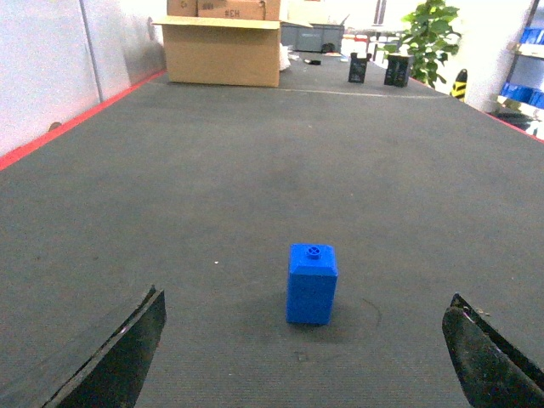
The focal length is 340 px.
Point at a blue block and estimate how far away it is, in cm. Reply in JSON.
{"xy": [312, 278], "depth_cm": 31.7}
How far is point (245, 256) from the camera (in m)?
0.44
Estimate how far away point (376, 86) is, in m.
1.54
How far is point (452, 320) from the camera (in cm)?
9.8
